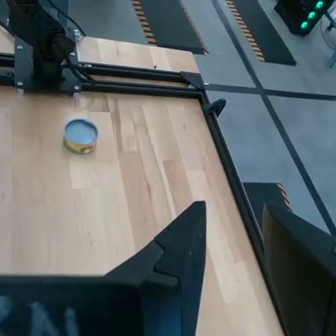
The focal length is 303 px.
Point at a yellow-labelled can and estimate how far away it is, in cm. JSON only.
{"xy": [79, 135], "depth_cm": 58.1}
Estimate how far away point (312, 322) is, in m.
0.068
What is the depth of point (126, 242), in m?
0.538
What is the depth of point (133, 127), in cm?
68.2
